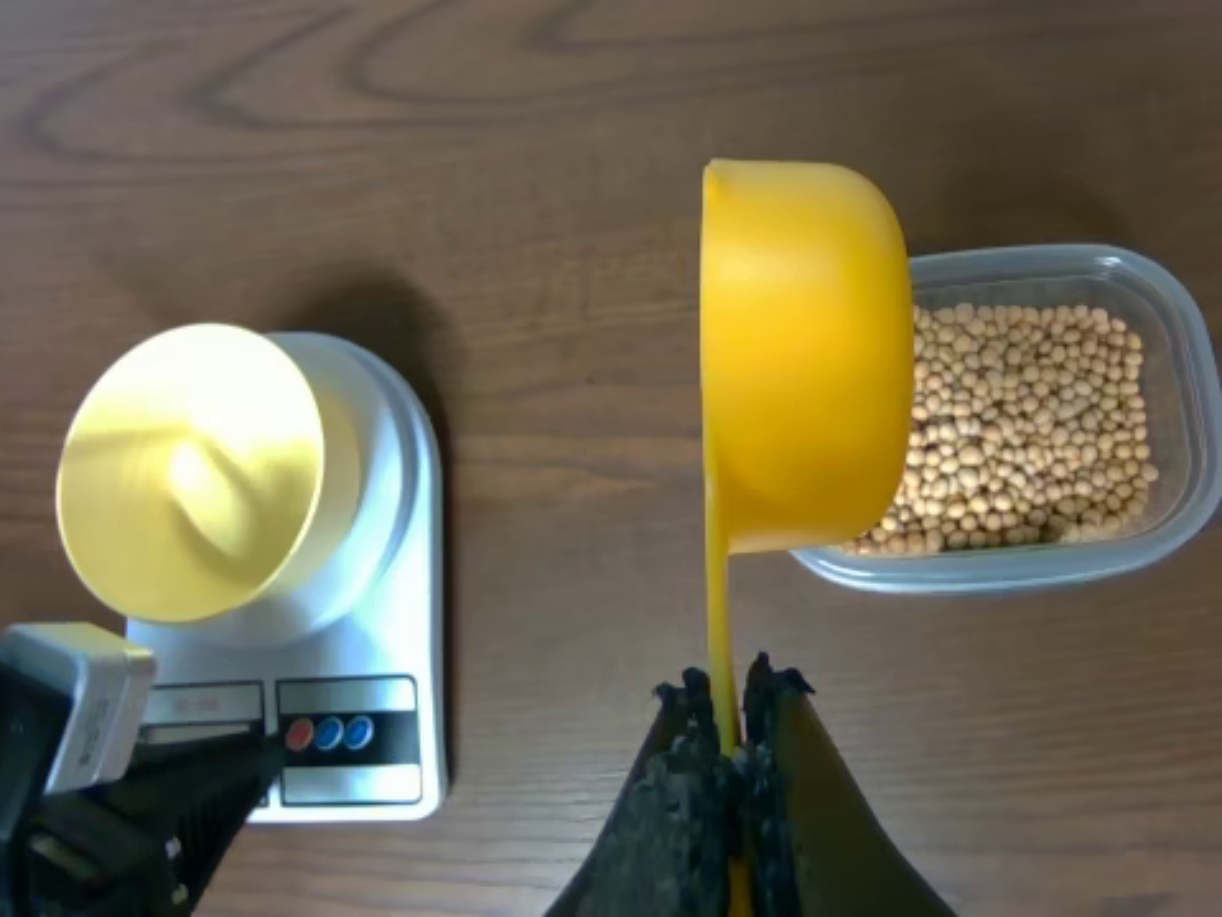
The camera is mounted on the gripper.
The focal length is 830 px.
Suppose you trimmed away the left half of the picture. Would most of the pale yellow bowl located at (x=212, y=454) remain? No
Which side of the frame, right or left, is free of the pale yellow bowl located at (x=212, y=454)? Right
